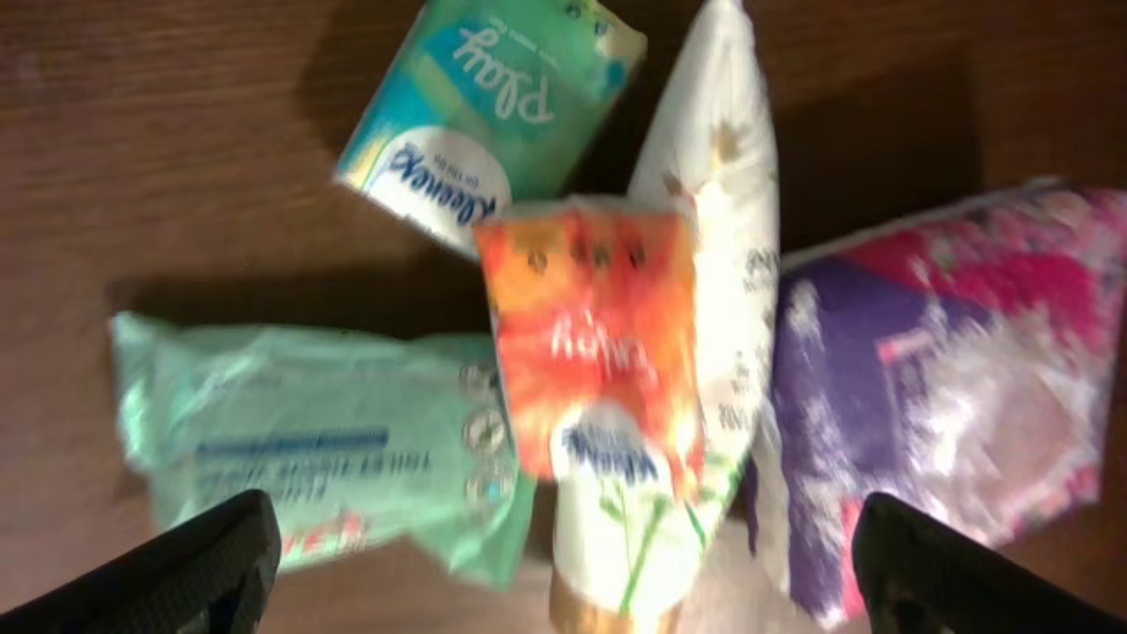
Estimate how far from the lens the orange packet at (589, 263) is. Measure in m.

0.133 m

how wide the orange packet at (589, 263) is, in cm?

5.0 cm

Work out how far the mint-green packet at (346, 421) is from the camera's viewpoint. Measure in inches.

6.2 in

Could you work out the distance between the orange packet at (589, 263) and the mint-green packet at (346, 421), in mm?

81 mm

